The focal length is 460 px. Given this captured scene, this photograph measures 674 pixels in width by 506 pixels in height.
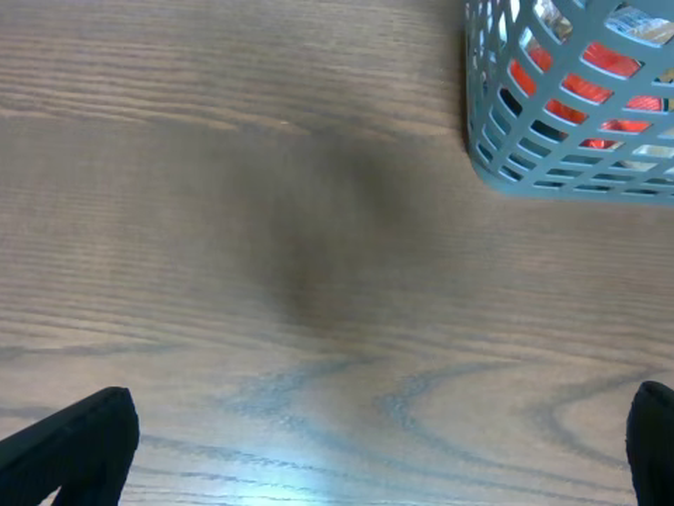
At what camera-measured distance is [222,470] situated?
0.315 m

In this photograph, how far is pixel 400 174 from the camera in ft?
1.245

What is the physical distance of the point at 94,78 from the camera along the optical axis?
1.325 ft

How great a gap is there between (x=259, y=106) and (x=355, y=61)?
0.098 meters

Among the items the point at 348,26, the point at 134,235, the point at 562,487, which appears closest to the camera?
the point at 562,487

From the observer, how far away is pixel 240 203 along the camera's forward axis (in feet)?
1.215

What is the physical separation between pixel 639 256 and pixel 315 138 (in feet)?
0.932

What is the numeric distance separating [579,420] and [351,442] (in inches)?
6.57

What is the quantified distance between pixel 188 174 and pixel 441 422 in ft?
0.903

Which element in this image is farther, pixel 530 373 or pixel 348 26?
pixel 348 26

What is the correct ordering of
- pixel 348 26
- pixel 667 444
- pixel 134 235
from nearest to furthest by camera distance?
pixel 667 444 → pixel 134 235 → pixel 348 26

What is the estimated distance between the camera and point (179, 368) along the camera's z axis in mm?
333

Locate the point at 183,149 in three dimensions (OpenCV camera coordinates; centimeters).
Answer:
(-12.8, -8.6, 38.4)

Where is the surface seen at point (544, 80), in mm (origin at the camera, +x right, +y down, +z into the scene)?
(103, -86, 223)

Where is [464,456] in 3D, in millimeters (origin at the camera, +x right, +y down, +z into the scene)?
(90, 144, 319)

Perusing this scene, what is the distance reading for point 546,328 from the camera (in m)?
0.344

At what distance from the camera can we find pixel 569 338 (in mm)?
342

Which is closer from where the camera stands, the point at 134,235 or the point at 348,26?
the point at 134,235

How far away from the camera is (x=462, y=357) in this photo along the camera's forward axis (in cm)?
33.8

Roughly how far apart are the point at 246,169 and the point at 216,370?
0.529ft

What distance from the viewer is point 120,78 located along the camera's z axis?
1.325ft

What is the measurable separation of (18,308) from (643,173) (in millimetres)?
449
